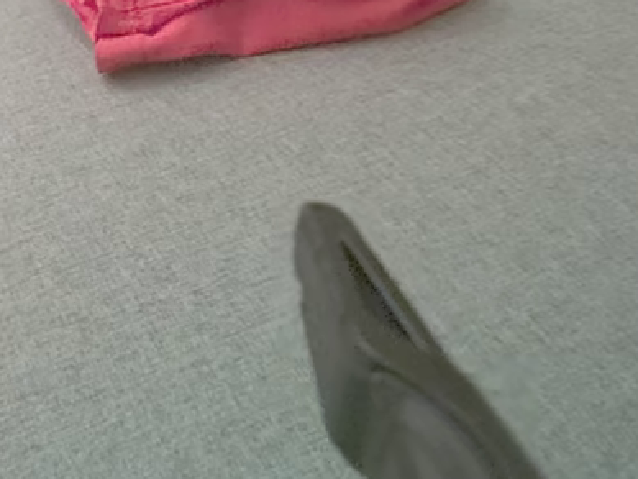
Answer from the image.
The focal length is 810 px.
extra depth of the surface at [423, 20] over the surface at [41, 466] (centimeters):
13.5
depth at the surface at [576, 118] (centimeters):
28.2
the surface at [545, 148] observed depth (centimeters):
27.2
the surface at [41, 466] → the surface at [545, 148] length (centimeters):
17.8
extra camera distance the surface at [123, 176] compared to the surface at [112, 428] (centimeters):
6.2
